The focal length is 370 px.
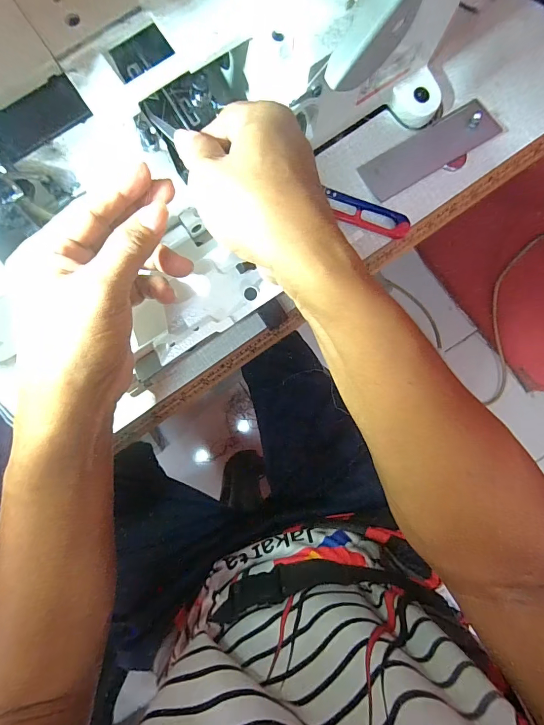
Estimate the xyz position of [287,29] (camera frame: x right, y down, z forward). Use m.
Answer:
(0.009, -0.198, 0.220)

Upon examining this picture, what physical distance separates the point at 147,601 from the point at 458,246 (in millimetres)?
963

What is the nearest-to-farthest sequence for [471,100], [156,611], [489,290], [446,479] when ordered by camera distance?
1. [446,479]
2. [471,100]
3. [156,611]
4. [489,290]

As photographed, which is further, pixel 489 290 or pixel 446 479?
pixel 489 290

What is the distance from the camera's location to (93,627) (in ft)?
0.822

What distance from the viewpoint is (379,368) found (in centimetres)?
19.3

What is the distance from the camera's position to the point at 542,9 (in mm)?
337

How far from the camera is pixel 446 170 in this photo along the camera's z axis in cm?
32.7

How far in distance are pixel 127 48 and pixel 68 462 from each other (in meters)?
0.258

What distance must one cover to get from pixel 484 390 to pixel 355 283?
1031 mm

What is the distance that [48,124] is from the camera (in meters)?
0.229

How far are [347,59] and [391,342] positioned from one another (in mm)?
165

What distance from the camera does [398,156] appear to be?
1.070ft

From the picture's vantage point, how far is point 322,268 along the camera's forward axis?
176 millimetres

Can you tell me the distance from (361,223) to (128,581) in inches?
18.58

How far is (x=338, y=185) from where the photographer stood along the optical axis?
32.1cm

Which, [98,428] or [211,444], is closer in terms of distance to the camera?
[98,428]

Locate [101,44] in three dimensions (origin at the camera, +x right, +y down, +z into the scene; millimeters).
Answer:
(-101, -189, 219)

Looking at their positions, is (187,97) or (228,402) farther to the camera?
(228,402)

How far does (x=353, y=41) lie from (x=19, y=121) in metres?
0.202

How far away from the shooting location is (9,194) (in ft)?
0.732

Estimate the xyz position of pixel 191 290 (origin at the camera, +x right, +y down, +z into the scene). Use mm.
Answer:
(-57, -51, 260)

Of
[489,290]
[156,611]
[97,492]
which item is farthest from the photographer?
[489,290]
